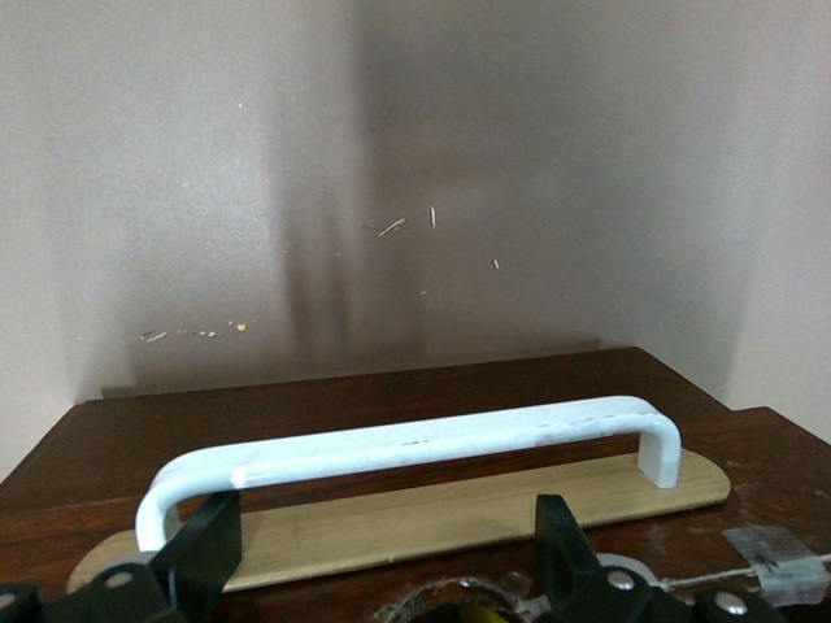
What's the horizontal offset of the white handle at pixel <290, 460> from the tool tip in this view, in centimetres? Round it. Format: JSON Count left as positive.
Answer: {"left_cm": 3}
